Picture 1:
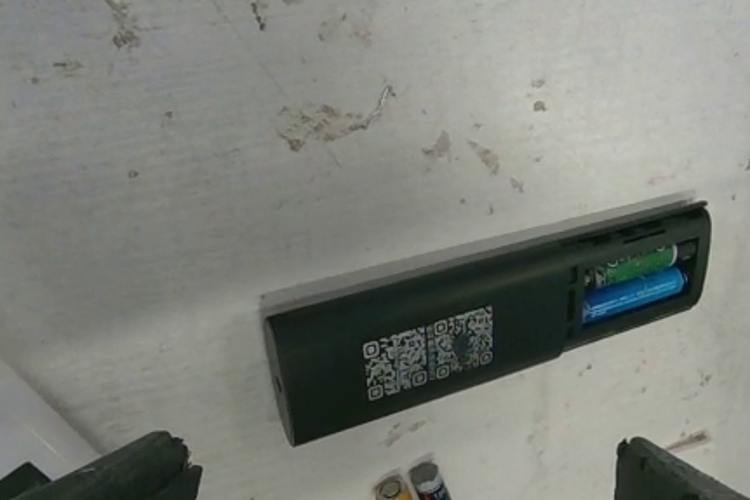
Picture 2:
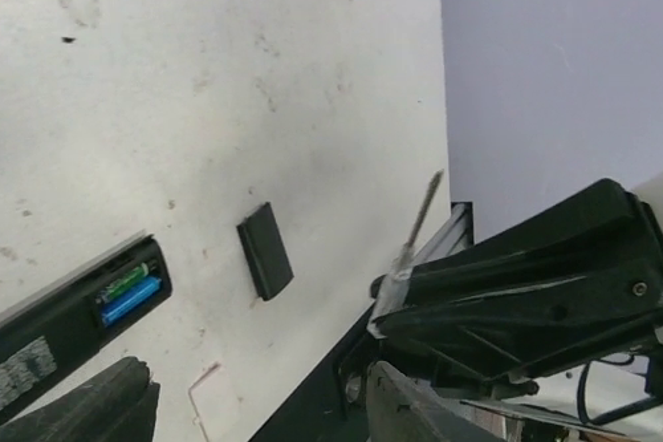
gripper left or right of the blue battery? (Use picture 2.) right
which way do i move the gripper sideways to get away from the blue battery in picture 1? left
